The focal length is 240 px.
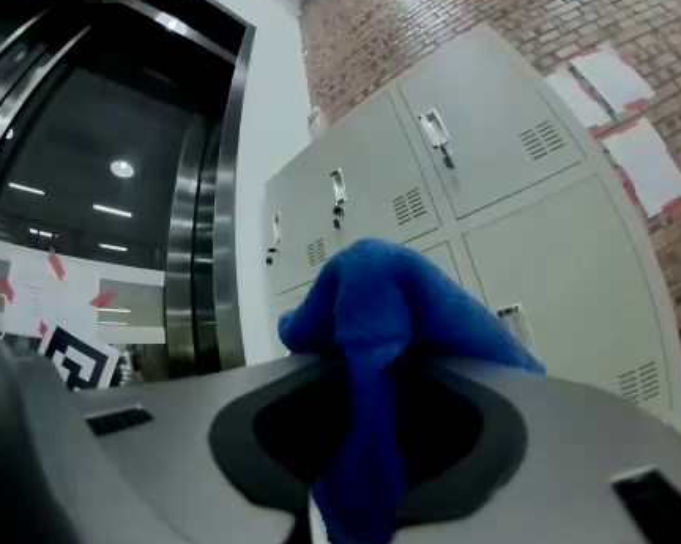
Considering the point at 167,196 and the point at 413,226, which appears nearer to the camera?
the point at 413,226

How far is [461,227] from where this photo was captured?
1.302ft

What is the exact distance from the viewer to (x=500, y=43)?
307 millimetres

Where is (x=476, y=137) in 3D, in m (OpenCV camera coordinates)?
(0.265, -0.256, 0.369)

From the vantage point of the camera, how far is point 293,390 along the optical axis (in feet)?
0.24

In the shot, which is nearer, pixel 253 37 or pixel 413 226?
pixel 413 226

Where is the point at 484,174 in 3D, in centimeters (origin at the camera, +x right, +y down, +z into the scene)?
(26.5, -17.4, 36.4)

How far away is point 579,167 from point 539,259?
17.3 cm

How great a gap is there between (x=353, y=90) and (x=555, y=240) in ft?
4.53

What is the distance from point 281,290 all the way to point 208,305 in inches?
8.97

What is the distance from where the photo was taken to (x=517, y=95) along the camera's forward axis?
1.000 feet

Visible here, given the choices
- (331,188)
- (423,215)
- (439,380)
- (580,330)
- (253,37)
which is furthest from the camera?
(253,37)

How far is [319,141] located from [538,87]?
61.2cm

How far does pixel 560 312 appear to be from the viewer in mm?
285

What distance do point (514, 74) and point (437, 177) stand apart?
28.5cm

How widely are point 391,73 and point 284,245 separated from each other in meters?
1.09

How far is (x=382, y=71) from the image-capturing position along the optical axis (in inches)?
40.36

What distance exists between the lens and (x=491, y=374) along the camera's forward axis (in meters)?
0.07

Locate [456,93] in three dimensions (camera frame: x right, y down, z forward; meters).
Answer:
(0.249, -0.385, 0.391)

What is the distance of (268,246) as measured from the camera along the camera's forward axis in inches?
32.17

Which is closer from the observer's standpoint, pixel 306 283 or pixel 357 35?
pixel 306 283

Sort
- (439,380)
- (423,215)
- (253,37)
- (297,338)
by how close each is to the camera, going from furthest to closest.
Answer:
(253,37), (423,215), (297,338), (439,380)

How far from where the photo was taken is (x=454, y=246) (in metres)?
0.41
